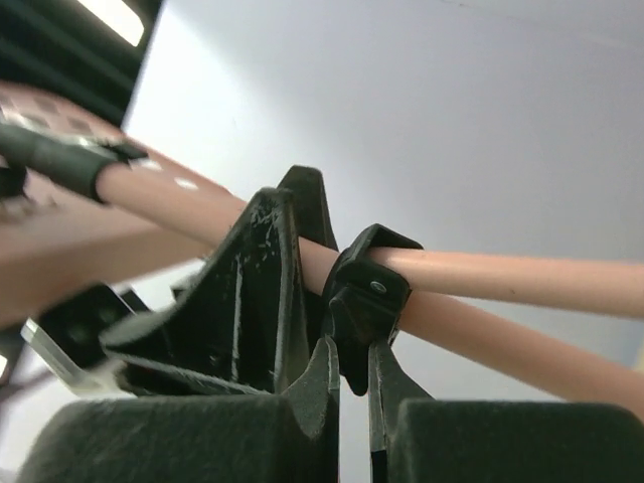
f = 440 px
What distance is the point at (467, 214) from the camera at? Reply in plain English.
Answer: Close to 24.5 inches.
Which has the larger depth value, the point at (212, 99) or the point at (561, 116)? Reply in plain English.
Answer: The point at (212, 99) is further away.
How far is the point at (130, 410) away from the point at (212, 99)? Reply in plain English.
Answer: About 31.9 inches, straight-line.
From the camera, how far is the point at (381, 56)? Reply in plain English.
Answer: It's about 27.1 inches away.
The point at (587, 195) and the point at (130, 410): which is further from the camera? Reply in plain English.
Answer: The point at (587, 195) is more distant.
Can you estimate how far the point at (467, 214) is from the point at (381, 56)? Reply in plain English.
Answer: Around 11.3 inches.
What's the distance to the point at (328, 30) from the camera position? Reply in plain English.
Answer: Around 28.4 inches.
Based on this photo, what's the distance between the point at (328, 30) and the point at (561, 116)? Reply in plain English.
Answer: It's about 15.5 inches.
